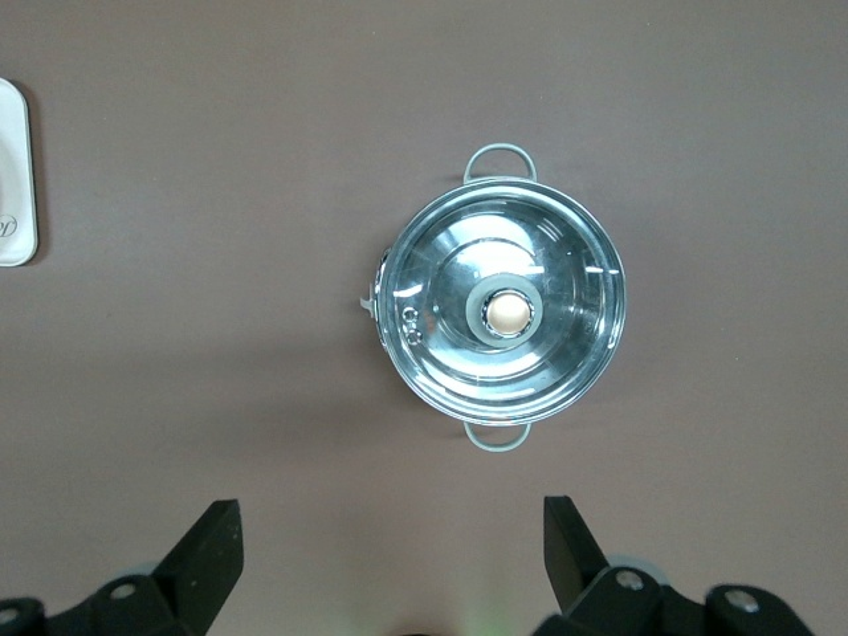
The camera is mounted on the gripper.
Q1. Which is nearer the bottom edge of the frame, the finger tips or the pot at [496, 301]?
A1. the finger tips

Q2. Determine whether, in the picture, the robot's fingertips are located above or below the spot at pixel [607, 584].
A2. above

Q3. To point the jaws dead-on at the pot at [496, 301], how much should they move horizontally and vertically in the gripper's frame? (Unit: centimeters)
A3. right by 7.4 / up by 4.2

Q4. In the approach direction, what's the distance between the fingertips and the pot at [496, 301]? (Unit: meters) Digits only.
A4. 0.294

